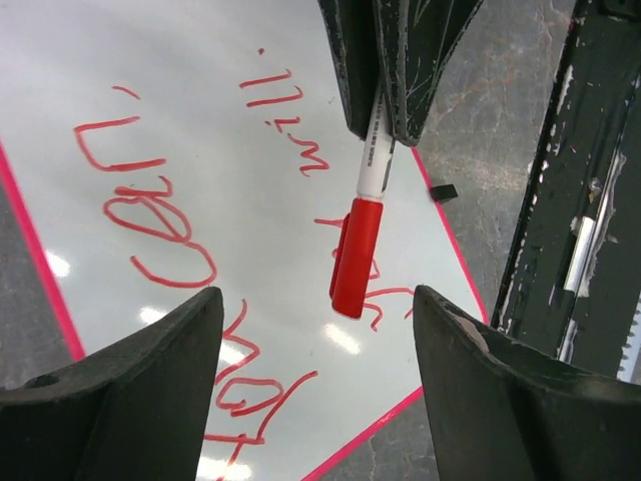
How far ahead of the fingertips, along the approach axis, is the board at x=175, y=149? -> Approximately 13.5 centimeters.
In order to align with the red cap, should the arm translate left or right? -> Right.
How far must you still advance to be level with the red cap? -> Approximately 1.7 centimeters.
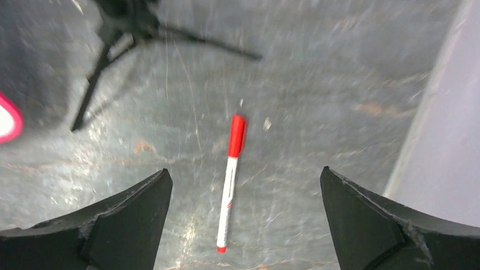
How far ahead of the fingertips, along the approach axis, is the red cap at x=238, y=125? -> Approximately 10.4 centimeters.
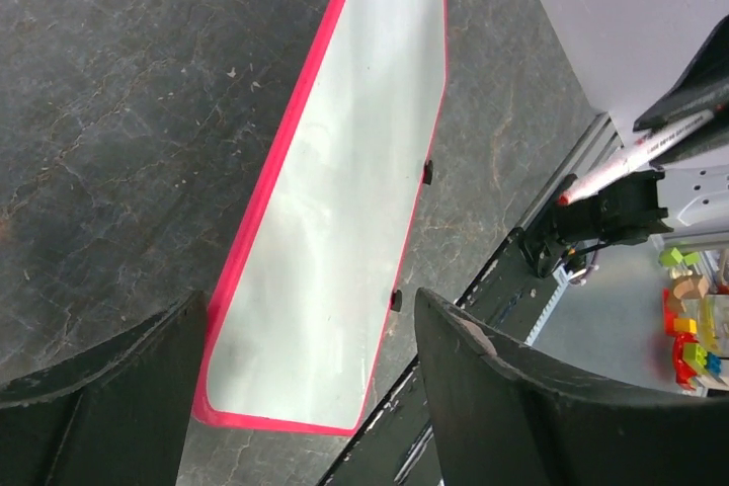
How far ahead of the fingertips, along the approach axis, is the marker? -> Approximately 6.3 centimeters.
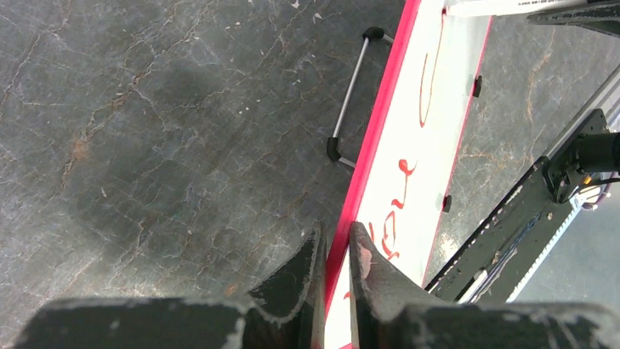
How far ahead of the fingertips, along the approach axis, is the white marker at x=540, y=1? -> Approximately 12.2 centimeters.
